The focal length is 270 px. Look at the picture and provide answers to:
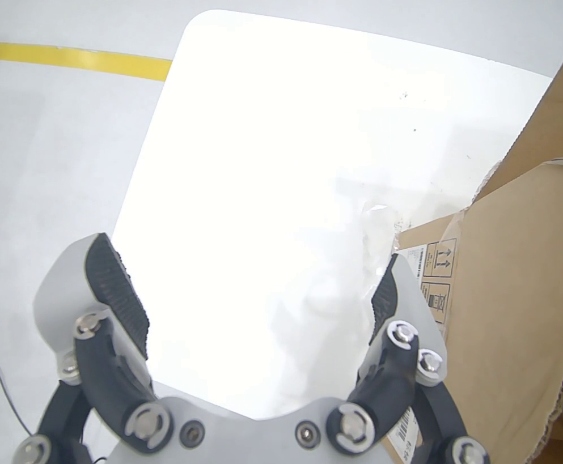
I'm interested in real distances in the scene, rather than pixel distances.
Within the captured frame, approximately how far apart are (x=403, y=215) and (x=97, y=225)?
3.656 ft

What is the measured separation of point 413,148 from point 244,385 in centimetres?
41.0

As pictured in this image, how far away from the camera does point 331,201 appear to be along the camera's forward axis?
397 millimetres

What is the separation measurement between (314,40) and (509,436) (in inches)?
19.93

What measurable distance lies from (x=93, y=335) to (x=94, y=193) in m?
1.221

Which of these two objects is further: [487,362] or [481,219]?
[481,219]

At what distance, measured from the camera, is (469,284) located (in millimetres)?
207

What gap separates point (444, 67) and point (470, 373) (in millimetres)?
429

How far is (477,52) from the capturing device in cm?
110.2

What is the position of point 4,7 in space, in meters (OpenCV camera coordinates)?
(-1.454, -1.207, 1.184)

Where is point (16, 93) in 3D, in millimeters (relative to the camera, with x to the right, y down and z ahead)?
(-1245, -666, 1111)

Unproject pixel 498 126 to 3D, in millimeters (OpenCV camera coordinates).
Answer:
(309, -150, 406)

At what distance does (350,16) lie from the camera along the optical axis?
1.130 m

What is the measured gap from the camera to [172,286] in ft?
1.256

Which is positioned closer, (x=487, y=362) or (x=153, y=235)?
(x=487, y=362)

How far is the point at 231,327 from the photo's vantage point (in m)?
0.373

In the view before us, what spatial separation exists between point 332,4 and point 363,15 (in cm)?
13.8

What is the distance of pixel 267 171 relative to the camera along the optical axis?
0.406 meters

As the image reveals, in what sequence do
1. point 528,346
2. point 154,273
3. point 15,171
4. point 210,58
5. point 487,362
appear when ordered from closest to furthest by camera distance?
point 528,346
point 487,362
point 154,273
point 210,58
point 15,171

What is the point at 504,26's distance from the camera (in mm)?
1116

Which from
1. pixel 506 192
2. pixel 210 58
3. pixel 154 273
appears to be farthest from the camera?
pixel 210 58

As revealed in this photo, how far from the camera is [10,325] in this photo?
3.160ft

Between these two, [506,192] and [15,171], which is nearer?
[506,192]
